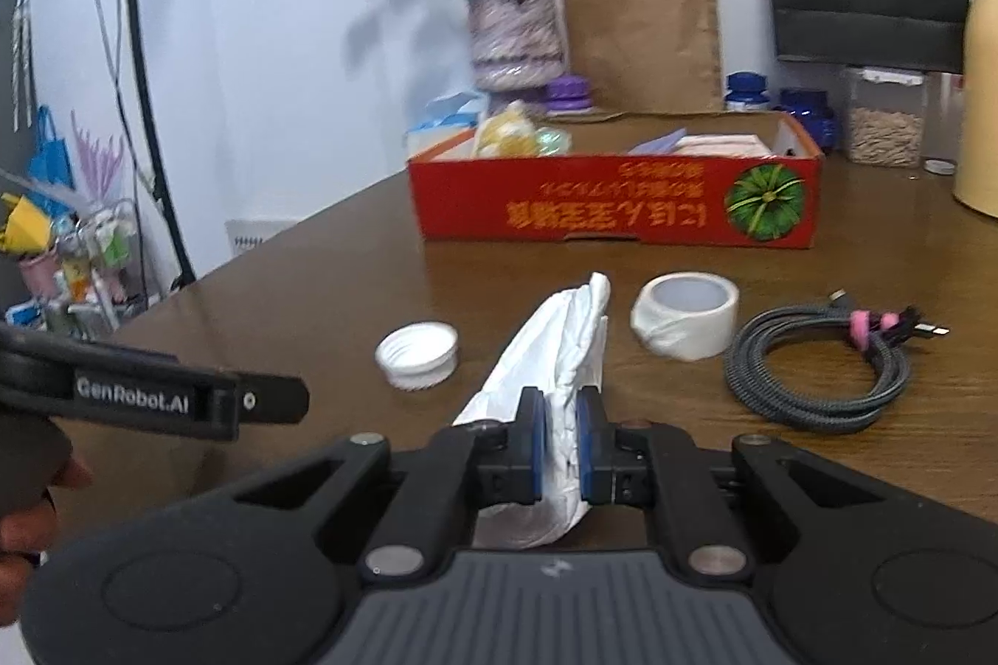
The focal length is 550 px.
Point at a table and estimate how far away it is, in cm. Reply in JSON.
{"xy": [925, 402], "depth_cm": 21.0}
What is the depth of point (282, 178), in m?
1.09
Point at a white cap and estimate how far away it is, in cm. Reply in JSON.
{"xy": [417, 354], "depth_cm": 26.4}
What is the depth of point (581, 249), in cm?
41.0
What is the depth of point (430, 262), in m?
0.42
